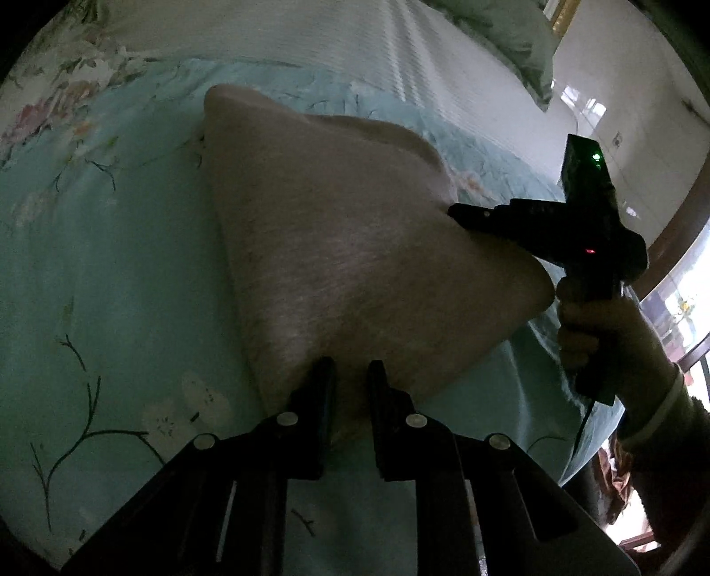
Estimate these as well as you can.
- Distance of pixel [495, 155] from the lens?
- 53.3cm
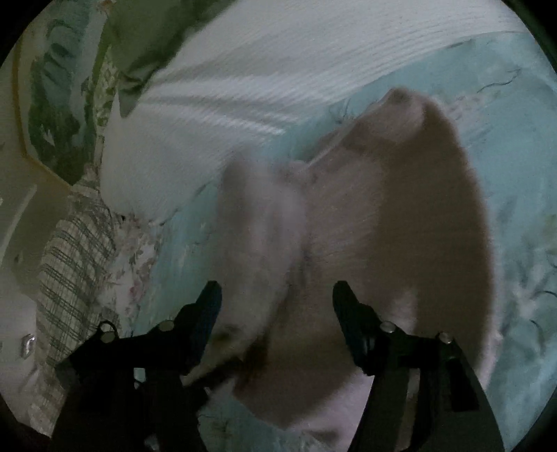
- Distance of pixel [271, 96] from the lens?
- 32.7cm
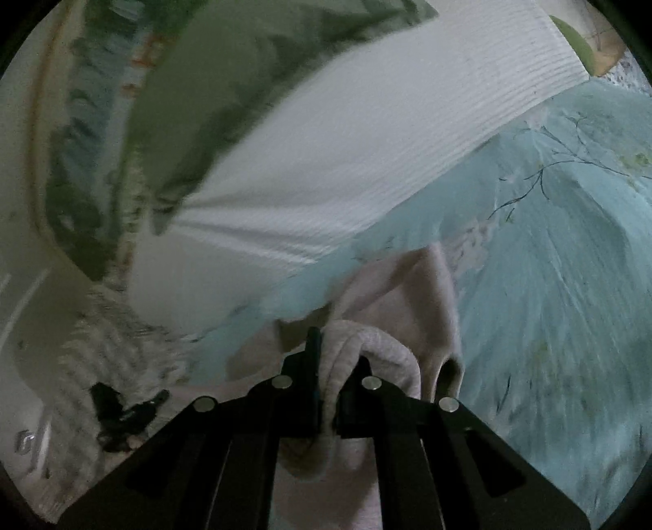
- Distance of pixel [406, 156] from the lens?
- 33.6cm
